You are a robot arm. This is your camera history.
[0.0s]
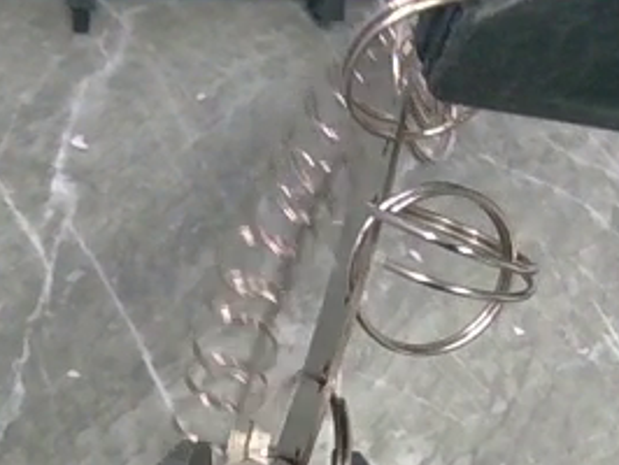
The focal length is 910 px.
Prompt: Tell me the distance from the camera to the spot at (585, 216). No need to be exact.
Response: 53 cm

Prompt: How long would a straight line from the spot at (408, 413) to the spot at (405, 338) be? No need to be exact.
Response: 4 cm

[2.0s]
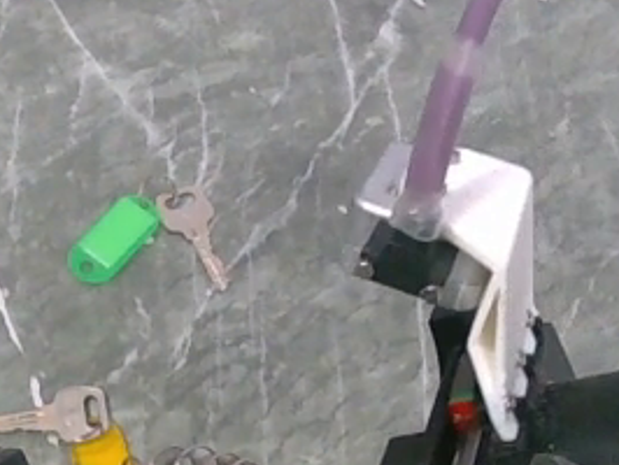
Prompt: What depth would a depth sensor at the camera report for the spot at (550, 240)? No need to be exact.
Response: 46 cm

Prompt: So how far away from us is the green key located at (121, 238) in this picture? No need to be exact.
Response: 40 cm

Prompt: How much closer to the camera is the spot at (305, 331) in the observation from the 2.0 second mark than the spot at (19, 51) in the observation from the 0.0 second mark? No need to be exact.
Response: 12 cm

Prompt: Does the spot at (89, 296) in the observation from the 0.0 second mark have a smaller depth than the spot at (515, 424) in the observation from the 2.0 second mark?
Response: No

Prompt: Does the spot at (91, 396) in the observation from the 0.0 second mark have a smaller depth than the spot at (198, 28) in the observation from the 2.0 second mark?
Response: Yes

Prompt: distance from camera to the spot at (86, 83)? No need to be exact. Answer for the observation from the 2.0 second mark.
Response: 44 cm

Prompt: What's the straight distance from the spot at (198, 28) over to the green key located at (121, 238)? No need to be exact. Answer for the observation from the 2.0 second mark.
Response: 12 cm

